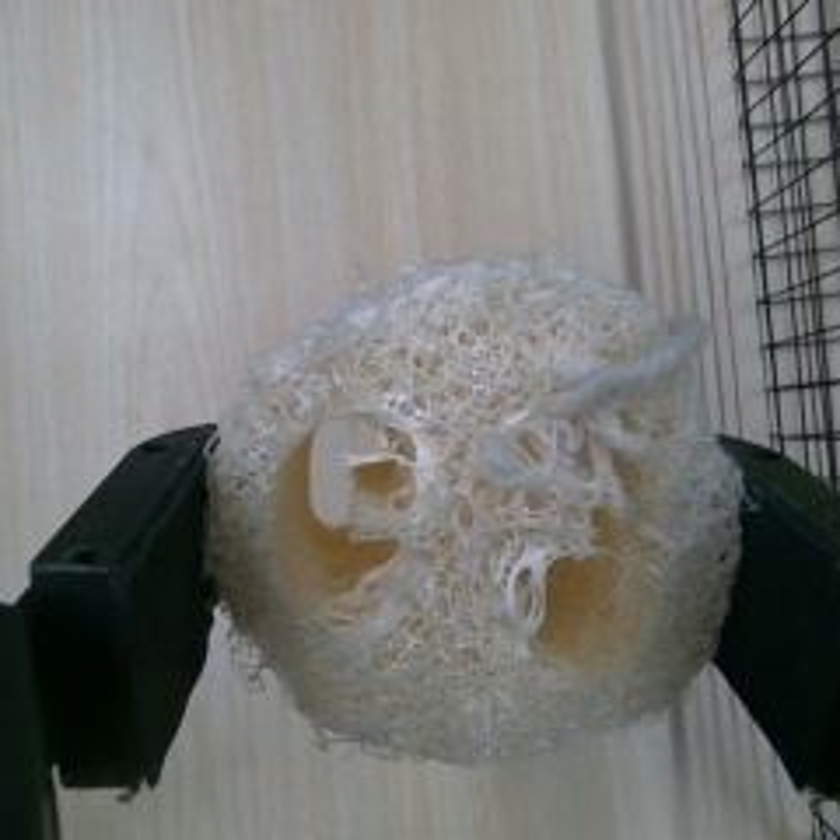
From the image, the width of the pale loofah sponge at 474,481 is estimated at 5.4 centimetres.
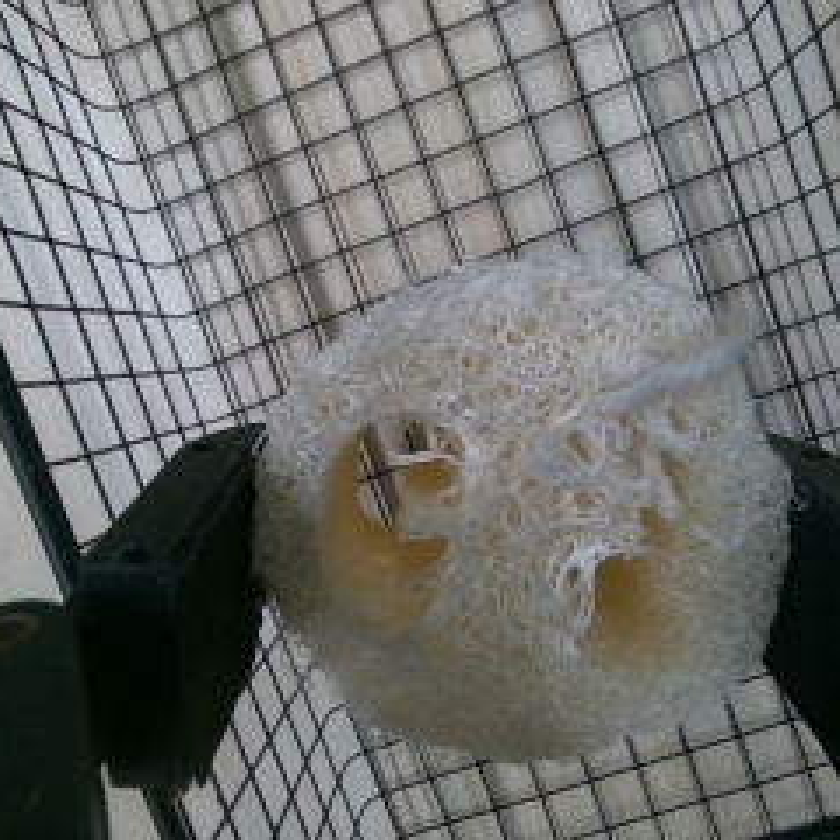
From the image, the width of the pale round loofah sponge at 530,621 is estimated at 5.4 centimetres.
